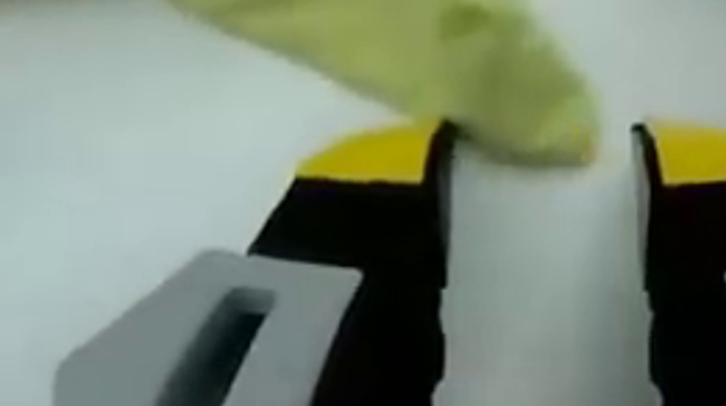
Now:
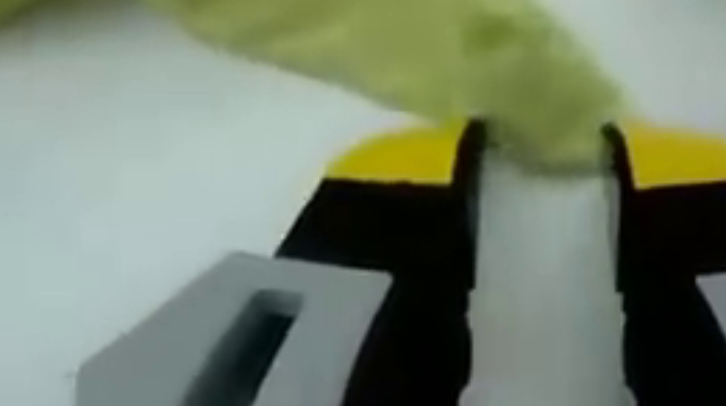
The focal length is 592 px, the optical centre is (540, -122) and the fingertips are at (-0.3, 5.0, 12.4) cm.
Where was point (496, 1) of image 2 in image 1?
out of view
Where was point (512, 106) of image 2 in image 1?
[484, 100]
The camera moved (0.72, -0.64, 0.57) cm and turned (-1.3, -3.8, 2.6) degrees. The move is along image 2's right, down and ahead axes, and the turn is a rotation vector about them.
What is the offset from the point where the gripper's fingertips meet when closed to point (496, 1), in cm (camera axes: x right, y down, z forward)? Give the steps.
Match in image 1: out of view, so can't triangulate
Estimated depth ~ 13.2 cm
Right of the camera = (x - centre x) * depth / focal length = (496 - 540) * 13.2 / 592 = -1.0 cm
Down from the camera = (y - centre y) * depth / focal length = (1 - (-122)) * 13.2 / 592 = 2.7 cm
From the fingertips = (right, down, depth) - fingertips = (-1.0, 2.7, 13.2) - (-0.3, 5.0, 12.4) = (-0.7, -2.3, 0.8) cm
Between the fingers? no
